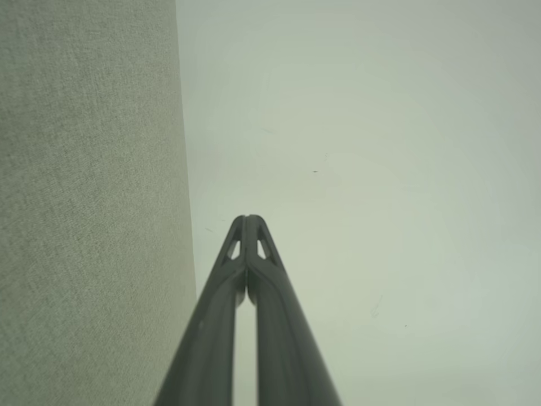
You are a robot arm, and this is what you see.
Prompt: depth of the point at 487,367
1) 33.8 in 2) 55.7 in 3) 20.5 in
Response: 1

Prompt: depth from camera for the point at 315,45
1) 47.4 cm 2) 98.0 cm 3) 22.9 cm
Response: 1

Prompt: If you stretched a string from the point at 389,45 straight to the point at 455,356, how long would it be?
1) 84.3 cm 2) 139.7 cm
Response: 1

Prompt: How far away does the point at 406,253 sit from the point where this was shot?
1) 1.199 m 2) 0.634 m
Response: 2

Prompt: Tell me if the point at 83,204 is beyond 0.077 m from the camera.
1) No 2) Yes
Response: 2

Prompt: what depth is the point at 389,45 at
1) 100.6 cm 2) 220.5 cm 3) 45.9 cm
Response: 3

